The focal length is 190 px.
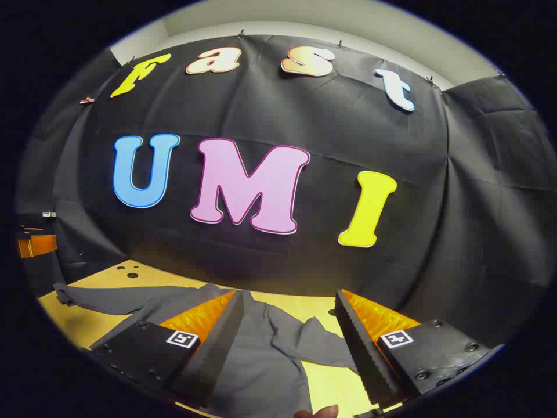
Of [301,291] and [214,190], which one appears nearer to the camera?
[214,190]

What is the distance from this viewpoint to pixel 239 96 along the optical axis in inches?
20.79

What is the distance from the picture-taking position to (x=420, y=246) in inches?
26.04

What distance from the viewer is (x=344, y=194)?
23.58 inches

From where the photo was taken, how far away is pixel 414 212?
0.63 meters

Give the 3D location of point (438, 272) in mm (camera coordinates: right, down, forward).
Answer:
(700, 314, 543)

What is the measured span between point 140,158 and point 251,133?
1.418 ft

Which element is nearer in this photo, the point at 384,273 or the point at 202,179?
the point at 202,179

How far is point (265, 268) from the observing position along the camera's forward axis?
2.176 feet

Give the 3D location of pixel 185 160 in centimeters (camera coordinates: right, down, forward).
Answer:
(-31.7, -18.8, 56.3)

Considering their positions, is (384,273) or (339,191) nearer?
(339,191)

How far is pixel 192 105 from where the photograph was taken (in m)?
0.52

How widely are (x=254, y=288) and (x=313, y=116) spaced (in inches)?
30.04

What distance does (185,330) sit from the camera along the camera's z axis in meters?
0.07

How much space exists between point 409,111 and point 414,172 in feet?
1.05

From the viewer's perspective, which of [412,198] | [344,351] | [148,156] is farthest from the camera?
[412,198]

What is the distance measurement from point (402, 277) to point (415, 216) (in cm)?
34.1

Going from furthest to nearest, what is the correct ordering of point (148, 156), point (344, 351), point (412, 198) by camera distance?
point (412, 198) > point (148, 156) > point (344, 351)

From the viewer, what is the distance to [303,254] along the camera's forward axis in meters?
0.65

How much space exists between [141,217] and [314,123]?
75.9 cm

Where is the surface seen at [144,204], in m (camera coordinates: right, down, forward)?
(-0.513, -0.023, 0.576)

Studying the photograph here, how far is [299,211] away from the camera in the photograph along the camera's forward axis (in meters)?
0.60

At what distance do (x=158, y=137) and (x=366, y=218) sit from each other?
83.4 centimetres
